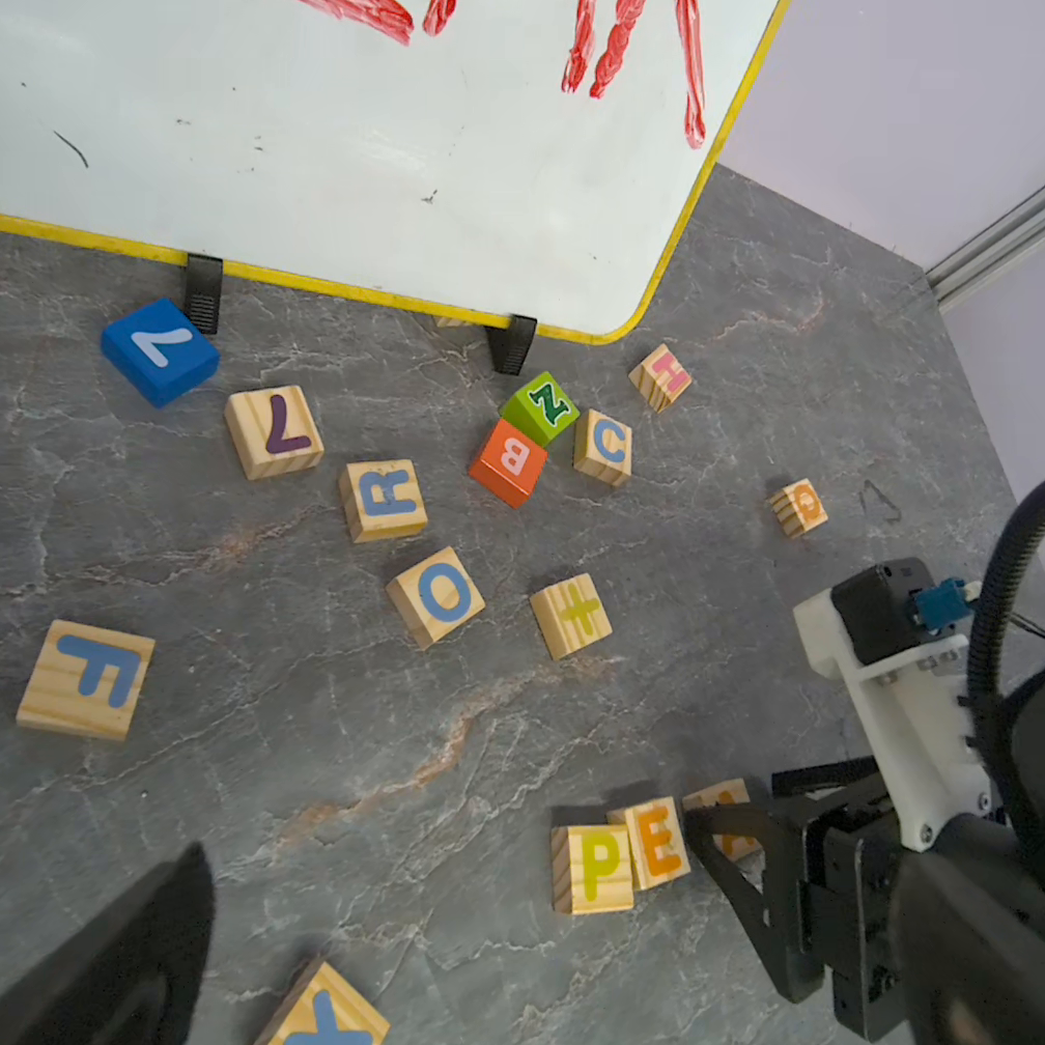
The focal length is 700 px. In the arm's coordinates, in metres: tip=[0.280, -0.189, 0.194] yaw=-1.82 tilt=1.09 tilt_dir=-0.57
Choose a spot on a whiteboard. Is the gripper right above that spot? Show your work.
Whiteboard: pixel (83, 88)
Spot straight below the gripper: (238, 926)
Offset right in the picture ≈ -0.117 m
Offset up in the picture ≈ 0.235 m
Picture right, in the arm's axes = (cos(yaw), sin(yaw)) = (cos(-1.82), sin(-1.82)) = (-0.247, -0.969)
Picture up, in the arm's axes = (-sin(yaw), cos(yaw)) = (0.969, -0.247)
Move = offset right × picture right + offset up × picture up = -0.117 × (-0.247, -0.969) + 0.235 × (0.969, -0.247) = (0.257, 0.055) m
New position = tip + move = (0.280, -0.189) + (0.257, 0.055) = (0.537, -0.134) m
Distance to move = √(0.257² + 0.055²) = 0.263 m
Lined up (within 0.02 m)? 0.263 ≥ 0.02, so no
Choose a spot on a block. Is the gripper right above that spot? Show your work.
Block: pixel (90, 672)
Spot straight below the gripper: (238, 926)
Offset right in the picture ≈ -0.063 m
Offset up in the picture ≈ 0.064 m
Picture right, in the arm's axes = (cos(yaw), sin(yaw)) = (cos(-1.82), sin(-1.82)) = (-0.247, -0.969)
Picture up, in the arm's axes = (-sin(yaw), cos(yaw)) = (0.969, -0.247)
Move = offset right × picture right + offset up × picture up = -0.063 × (-0.247, -0.969) + 0.064 × (0.969, -0.247) = (0.078, 0.045) m
New position = tip + move = (0.280, -0.189) + (0.078, 0.045) = (0.358, -0.144) m
Distance to move = √(0.078² + 0.045²) = 0.090 m
Lined up (within 0.02 m)? 0.090 ≥ 0.02, so no
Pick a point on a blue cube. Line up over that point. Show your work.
Blue cube: pixel (152, 343)
Spot straight below the gripper: (238, 926)
Offset right in the picture ≈ -0.075 m
Offset up in the picture ≈ 0.184 m
Picture right, in the arm's axes = (cos(yaw), sin(yaw)) = (cos(-1.82), sin(-1.82)) = (-0.247, -0.969)
Picture up, in the arm's axes = (-sin(yaw), cos(yaw)) = (0.969, -0.247)
Move = offset right × picture right + offset up × picture up = -0.075 × (-0.247, -0.969) + 0.184 × (0.969, -0.247) = (0.197, 0.027) m
New position = tip + move = (0.280, -0.189) + (0.197, 0.027) = (0.477, -0.162) m
Distance to move = √(0.197² + 0.027²) = 0.199 m
Lined up before moving (within 0.02 m)? 0.199 ≥ 0.02, so no
